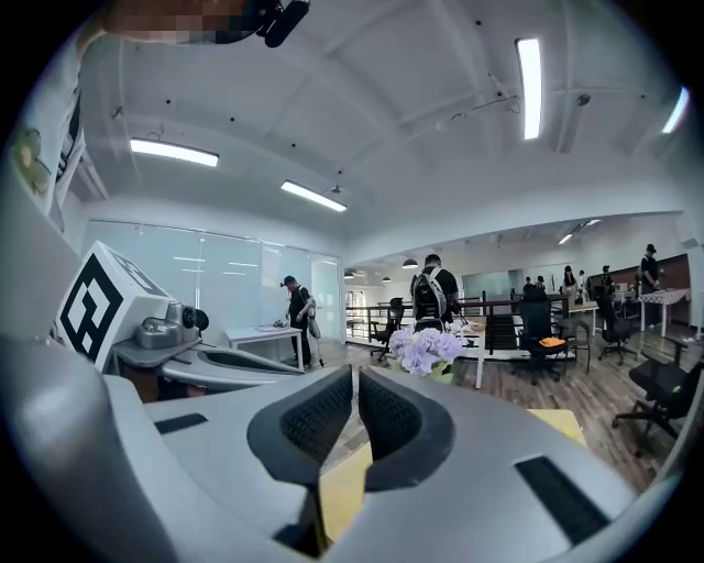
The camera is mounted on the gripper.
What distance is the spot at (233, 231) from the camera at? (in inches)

110.2 in

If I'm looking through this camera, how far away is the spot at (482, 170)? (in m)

2.522 m

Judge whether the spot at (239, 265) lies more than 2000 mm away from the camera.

Yes

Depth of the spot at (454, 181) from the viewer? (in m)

2.930 m

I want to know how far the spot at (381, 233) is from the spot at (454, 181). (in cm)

209.7 cm

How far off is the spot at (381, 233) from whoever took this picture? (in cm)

414.0 cm

